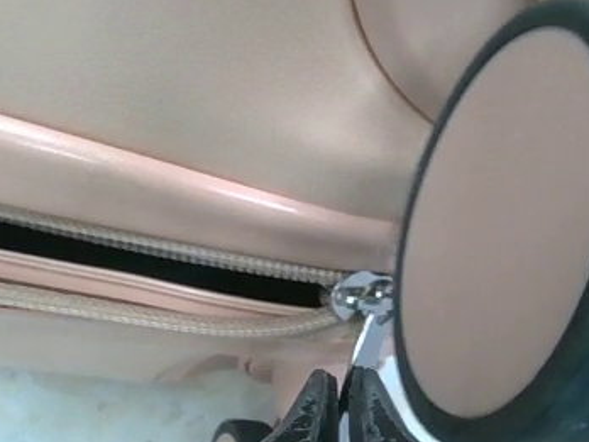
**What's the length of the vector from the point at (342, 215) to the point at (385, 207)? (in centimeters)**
0.9 cm

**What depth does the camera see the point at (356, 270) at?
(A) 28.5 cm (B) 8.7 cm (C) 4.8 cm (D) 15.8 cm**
D

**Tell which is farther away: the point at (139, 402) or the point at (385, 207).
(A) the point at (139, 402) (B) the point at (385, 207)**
A

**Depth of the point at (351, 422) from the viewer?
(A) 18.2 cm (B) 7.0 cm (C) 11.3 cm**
C

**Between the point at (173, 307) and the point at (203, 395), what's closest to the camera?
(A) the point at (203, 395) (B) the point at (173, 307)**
B

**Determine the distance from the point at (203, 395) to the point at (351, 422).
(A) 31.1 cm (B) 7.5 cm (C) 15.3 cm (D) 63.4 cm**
C

